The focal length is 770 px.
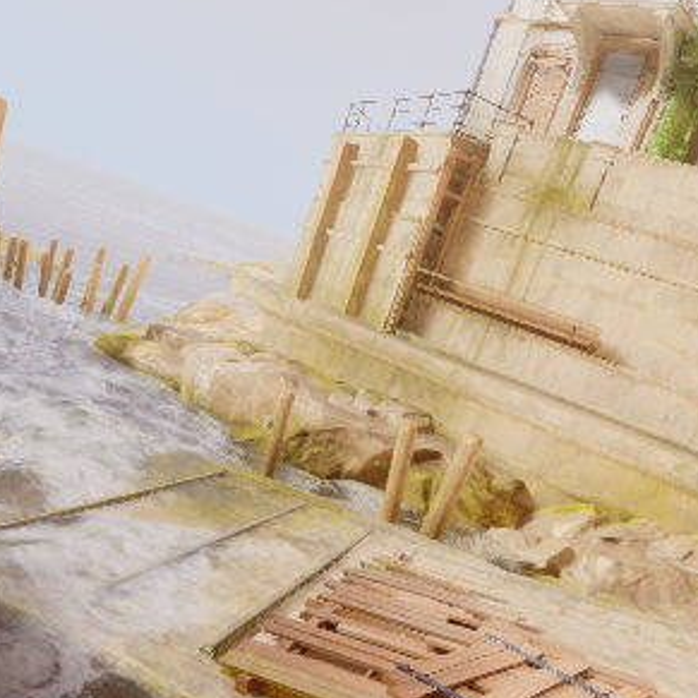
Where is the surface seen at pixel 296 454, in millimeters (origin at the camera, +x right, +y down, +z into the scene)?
(-1147, 2367, 16369)

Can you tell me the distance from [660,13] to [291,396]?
14168mm

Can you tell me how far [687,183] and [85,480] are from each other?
13984 millimetres

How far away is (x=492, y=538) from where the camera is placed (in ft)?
49.9

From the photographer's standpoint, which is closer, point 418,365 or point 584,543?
point 584,543

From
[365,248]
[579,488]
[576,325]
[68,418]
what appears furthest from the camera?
[365,248]

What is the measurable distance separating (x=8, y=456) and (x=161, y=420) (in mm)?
6329

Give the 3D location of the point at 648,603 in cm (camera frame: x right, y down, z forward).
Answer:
(525, 451, 1307)

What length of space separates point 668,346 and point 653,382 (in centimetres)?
87

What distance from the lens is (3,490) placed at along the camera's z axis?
10265 millimetres

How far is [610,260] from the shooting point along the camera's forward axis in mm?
17901

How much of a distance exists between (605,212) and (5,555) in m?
14.9

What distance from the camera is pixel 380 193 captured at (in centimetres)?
2130

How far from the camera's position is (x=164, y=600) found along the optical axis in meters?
8.53

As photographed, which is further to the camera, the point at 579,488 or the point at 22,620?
the point at 579,488

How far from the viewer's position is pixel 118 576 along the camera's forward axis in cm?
851

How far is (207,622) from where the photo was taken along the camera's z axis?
27.2 ft

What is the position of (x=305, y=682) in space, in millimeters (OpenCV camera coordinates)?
(-419, 3251, 7044)

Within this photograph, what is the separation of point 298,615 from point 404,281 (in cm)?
1195

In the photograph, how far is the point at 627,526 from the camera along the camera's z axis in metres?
14.6

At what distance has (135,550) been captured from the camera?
9.61 m

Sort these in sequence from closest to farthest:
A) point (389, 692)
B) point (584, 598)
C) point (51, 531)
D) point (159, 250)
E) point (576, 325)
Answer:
point (389, 692) < point (51, 531) < point (584, 598) < point (576, 325) < point (159, 250)

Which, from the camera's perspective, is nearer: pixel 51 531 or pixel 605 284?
pixel 51 531
